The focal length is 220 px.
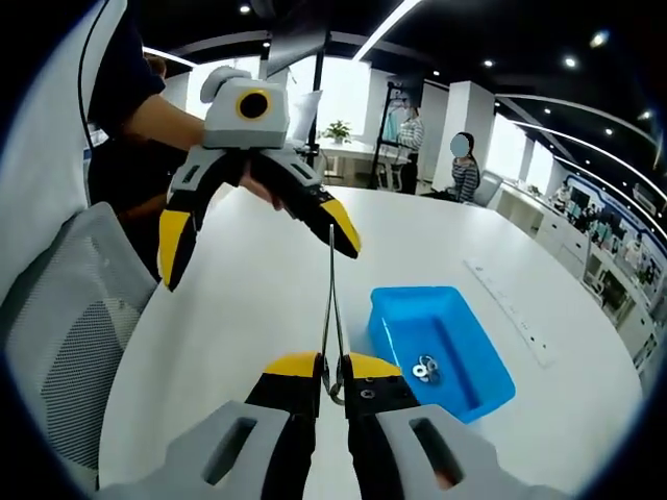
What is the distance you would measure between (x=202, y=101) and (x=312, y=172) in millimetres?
127

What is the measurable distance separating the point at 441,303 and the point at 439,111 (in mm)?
4819

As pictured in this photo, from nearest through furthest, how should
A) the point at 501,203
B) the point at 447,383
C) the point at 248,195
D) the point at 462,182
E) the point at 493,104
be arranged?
the point at 447,383 < the point at 248,195 < the point at 462,182 < the point at 501,203 < the point at 493,104

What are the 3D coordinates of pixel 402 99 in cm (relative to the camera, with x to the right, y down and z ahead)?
(58.0, -132.3, 147.3)

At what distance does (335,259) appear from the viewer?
37.5 cm

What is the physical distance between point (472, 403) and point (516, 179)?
566.2cm

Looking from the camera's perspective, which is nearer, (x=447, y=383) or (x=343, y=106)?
(x=447, y=383)

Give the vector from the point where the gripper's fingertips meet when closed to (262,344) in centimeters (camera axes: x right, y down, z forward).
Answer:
(-8.4, 3.7, 9.4)

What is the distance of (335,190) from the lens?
2.351 feet

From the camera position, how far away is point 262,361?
20.0 cm

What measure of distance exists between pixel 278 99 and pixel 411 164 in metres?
2.441

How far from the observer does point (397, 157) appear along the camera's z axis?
2.020m

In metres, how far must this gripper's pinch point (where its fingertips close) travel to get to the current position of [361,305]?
0.168

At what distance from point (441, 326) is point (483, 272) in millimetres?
227

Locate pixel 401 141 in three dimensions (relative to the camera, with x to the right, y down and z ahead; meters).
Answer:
(0.607, -1.029, 1.744)

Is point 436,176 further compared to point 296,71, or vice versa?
point 436,176

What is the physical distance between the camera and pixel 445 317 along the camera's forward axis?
26.1 cm

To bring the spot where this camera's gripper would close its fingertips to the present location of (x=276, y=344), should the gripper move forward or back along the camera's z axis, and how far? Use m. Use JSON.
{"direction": "forward", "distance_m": 0.096}

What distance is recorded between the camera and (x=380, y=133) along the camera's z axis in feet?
5.429

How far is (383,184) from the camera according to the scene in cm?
233.1

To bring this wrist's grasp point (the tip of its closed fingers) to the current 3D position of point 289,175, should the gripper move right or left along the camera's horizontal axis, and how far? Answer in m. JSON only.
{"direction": "left", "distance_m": 0.043}

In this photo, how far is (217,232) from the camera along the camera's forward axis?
405mm

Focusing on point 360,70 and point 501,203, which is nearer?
point 501,203

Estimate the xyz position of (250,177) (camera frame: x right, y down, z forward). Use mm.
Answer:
(-83, -76, 196)

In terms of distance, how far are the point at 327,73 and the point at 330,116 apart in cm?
92.1

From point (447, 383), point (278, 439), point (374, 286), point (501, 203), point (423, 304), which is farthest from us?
point (501, 203)

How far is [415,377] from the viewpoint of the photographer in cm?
19.7
